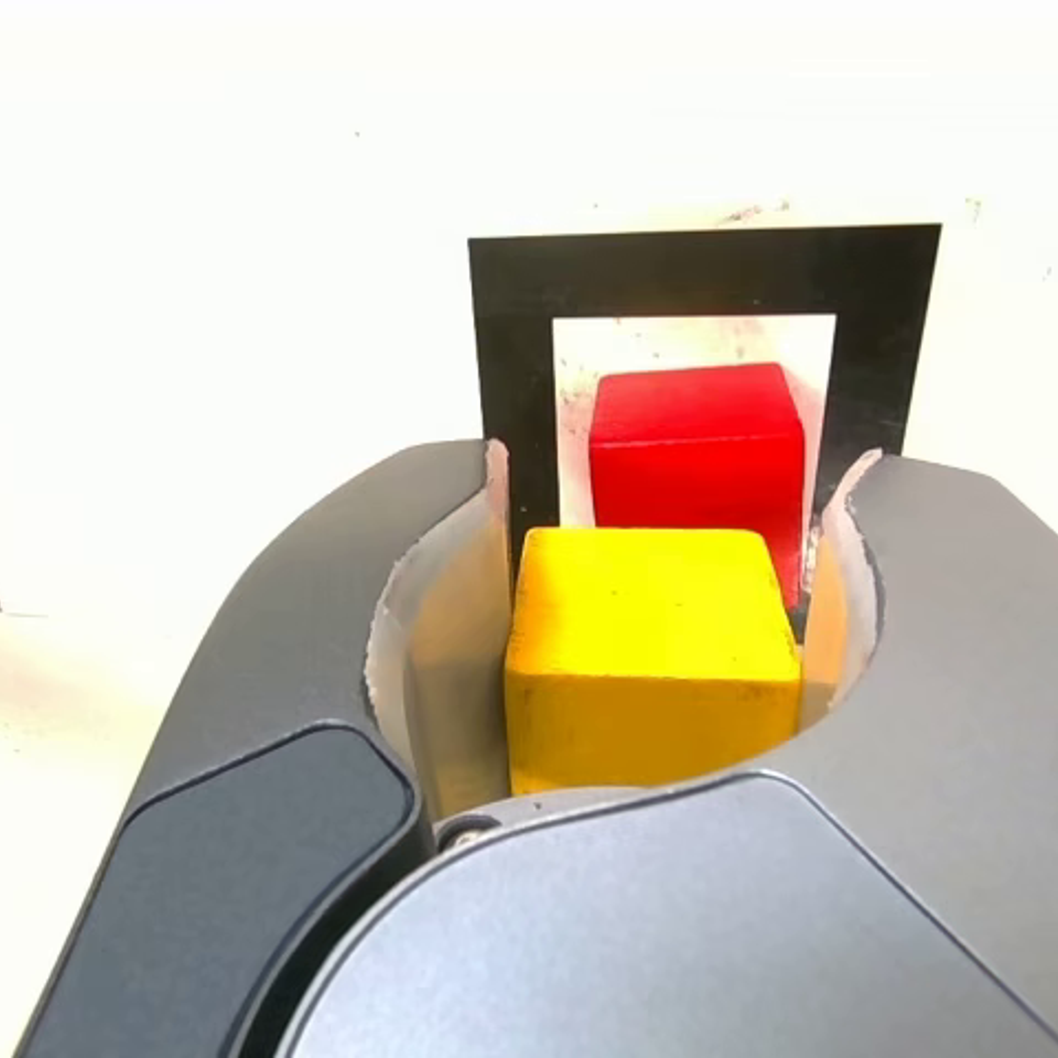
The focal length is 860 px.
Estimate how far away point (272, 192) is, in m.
0.191
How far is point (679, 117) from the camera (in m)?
0.170
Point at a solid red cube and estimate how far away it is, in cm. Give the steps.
Location: (699, 446)
Edge pixels: (591, 484), (803, 484)
Span in pixels = 803 - 591 = 212 px
True span: about 4.0 cm
Distance = focal length * true span / span in pixels = 860 * 4.0 / 212 = 16.2 cm
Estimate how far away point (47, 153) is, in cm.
19.5
